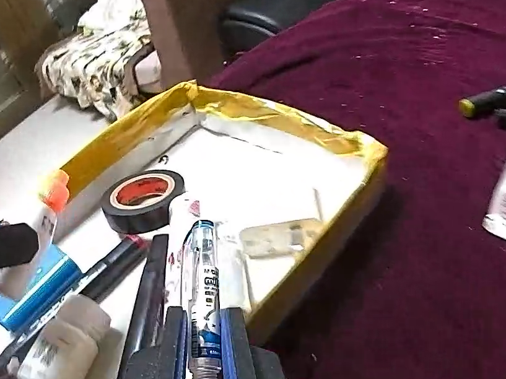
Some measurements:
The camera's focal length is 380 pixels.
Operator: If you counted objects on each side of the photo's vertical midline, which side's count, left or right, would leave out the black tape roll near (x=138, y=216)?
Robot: Right
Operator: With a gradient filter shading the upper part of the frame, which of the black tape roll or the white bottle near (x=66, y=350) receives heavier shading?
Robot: The black tape roll
